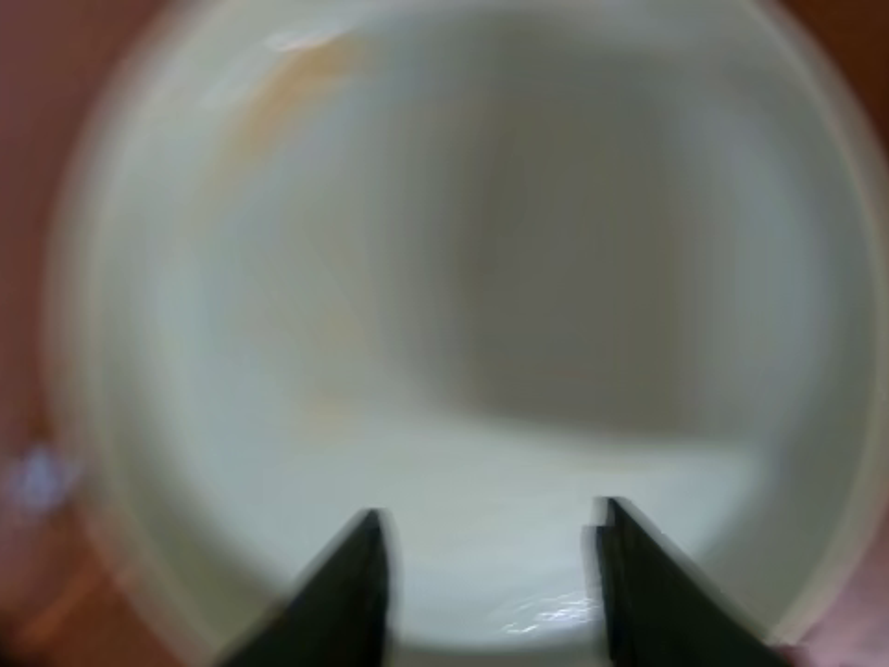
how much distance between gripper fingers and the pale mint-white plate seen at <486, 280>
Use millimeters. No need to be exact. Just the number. 65
